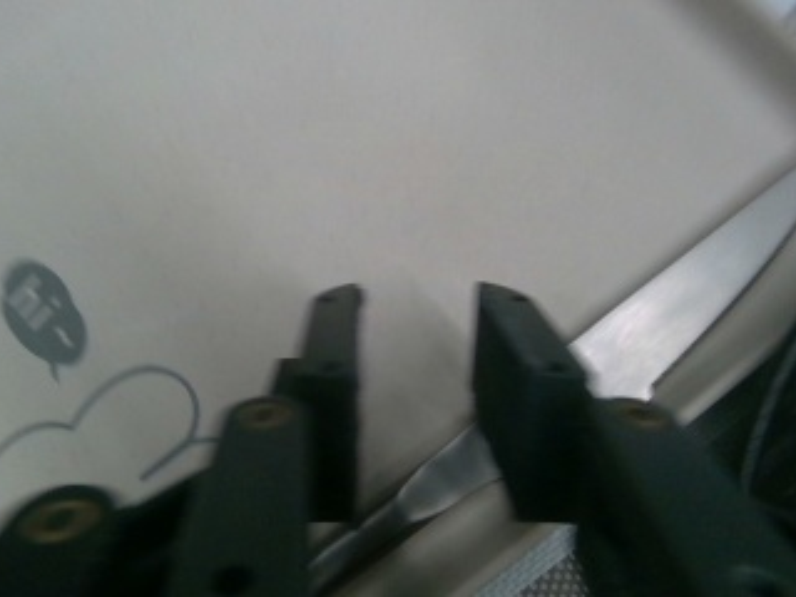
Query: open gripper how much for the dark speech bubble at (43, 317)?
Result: 18 millimetres
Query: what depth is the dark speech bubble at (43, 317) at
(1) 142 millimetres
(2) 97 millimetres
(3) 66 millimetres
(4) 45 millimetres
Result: (1)
